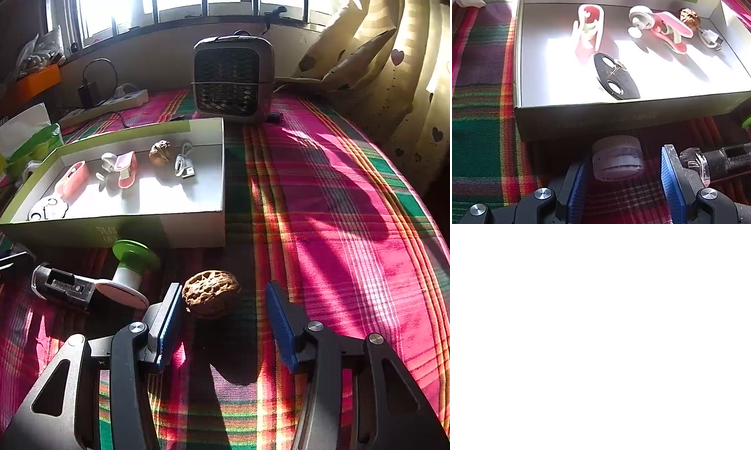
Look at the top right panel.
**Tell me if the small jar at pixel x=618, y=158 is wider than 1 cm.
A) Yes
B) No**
A

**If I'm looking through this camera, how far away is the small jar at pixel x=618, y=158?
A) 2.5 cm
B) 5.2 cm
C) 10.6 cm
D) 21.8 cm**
C

